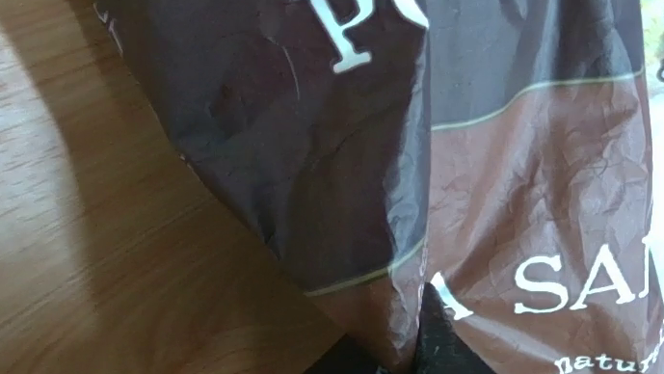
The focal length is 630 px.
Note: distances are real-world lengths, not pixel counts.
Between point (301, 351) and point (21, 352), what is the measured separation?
0.211ft

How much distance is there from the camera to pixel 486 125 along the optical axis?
0.116 m

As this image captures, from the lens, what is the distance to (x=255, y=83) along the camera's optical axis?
0.097 metres

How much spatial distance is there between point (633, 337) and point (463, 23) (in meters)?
0.098

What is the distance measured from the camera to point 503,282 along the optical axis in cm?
13.2

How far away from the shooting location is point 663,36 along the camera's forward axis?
0.185 meters

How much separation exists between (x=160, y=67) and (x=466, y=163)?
0.056 m

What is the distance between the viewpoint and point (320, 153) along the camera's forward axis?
97mm

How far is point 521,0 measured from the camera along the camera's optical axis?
0.369 feet

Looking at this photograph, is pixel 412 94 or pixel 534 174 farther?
pixel 534 174

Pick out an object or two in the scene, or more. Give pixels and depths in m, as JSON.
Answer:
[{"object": "dark brown bag", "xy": [361, 86], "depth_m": 0.094}]

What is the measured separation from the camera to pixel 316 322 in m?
0.154

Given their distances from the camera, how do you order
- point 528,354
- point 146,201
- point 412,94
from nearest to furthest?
point 412,94 < point 146,201 < point 528,354

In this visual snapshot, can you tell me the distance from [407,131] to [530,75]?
0.040m

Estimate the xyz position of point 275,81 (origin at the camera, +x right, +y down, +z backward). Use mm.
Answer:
(-8, -16, -97)

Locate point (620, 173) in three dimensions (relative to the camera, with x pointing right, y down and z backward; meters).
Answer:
(0.065, -0.003, -0.134)

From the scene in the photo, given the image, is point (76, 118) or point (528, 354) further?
point (528, 354)

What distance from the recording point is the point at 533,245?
132mm
